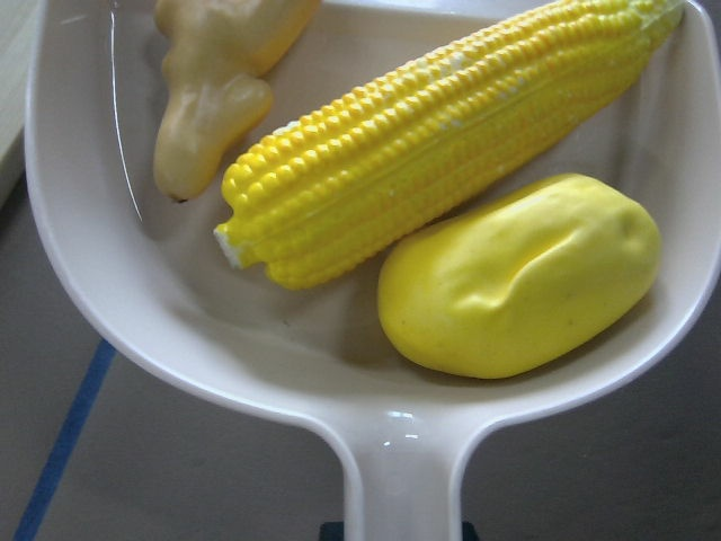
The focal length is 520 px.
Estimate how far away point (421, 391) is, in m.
0.169
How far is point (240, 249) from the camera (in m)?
0.158
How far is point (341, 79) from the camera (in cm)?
21.2
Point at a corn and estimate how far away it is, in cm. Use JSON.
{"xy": [372, 166], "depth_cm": 15.4}
